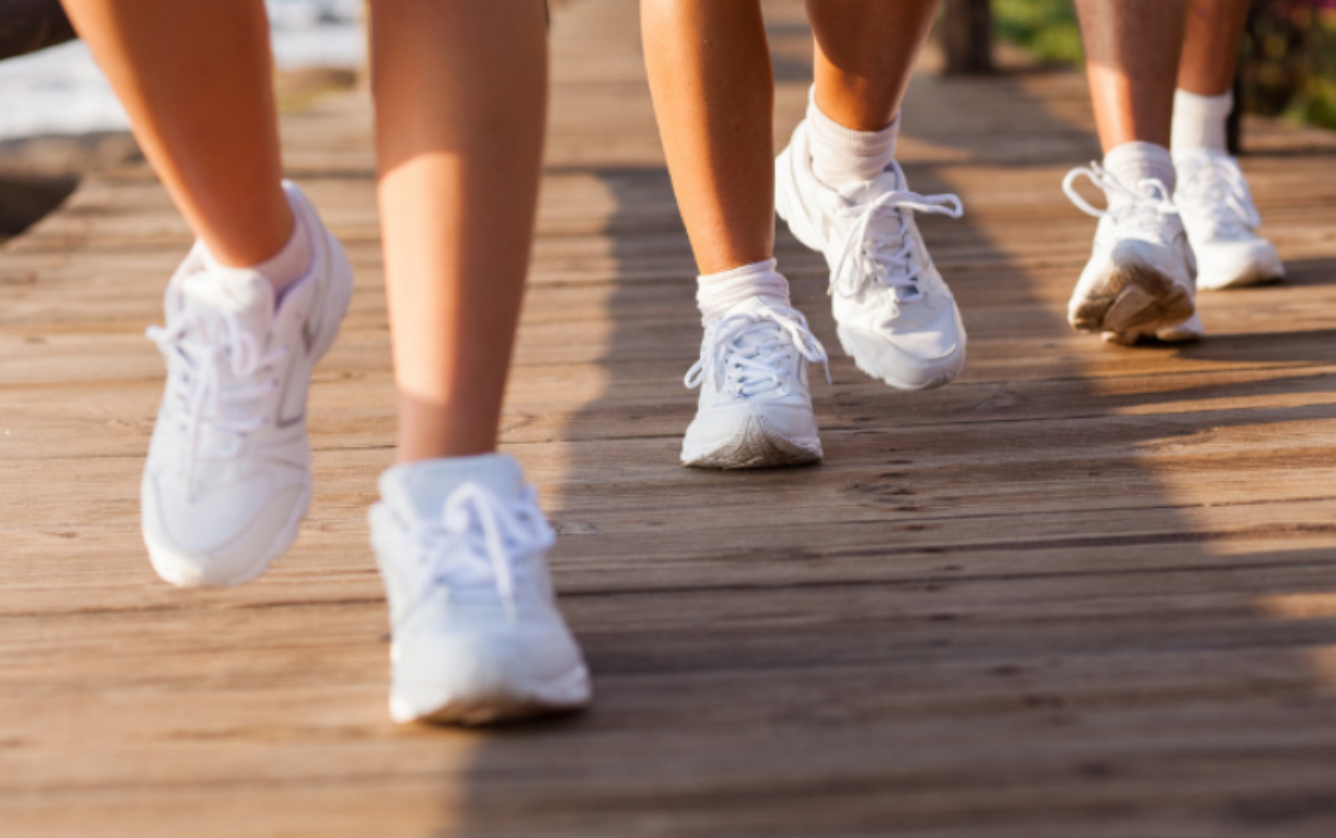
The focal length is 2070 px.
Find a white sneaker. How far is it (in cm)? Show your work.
Location: (237, 412)
Edges: (196, 585), (288, 184)
Span in the image = sqrt((288 - 196)**2 + (585 - 184)**2) = 411 px
Real span ~ 22.4 cm
Distance = focal length * real span / span in the image = 2070 * 22.4 / 411 = 112.8 cm
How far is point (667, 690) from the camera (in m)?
1.079
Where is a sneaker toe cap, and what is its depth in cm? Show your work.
Location: (488, 673)
Edges: (393, 680), (583, 665)
Span in the image = sqrt((583 - 393)**2 + (680 - 665)**2) = 191 px
Real span ~ 9.5 cm
Distance = focal length * real span / span in the image = 2070 * 9.5 / 191 = 103.0 cm
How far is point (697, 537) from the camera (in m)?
1.290
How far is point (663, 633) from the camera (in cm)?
114.8
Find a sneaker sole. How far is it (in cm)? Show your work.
Location: (505, 702)
Edges: (391, 718), (590, 690)
Span in the image = sqrt((590 - 391)**2 + (718 - 690)**2) = 201 px
Real span ~ 10.0 cm
Distance = focal length * real span / span in the image = 2070 * 10.0 / 201 = 103.0 cm
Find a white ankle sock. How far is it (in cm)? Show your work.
Location: (847, 148)
Edges: (809, 135), (889, 162)
Span in the image = sqrt((889 - 809)**2 + (162 - 135)**2) = 84 px
Real span ~ 6.3 cm
Distance = focal length * real span / span in the image = 2070 * 6.3 / 84 = 155.2 cm
